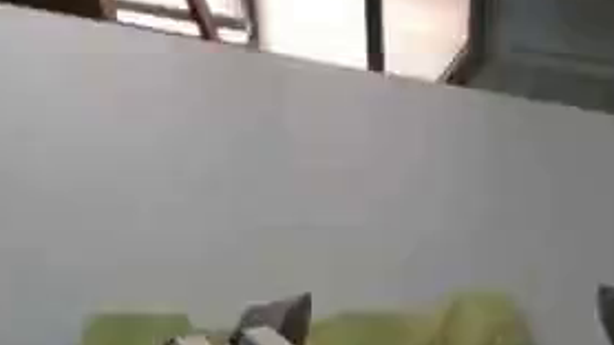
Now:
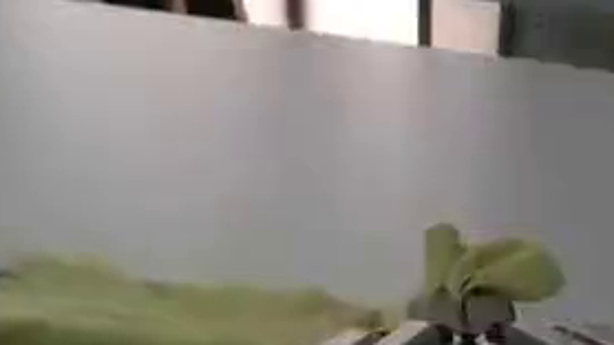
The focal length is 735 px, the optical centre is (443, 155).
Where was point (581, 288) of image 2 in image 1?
out of view
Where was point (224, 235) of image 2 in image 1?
out of view
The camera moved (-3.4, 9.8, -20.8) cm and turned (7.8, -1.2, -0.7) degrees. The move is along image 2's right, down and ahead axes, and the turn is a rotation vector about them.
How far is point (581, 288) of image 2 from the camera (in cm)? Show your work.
Same point in image 1: out of view, so can't triangulate
Depth by eye ≈ 32.8 cm
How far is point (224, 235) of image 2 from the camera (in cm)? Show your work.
Same point in image 1: out of view, so can't triangulate
Depth by eye ≈ 36.6 cm
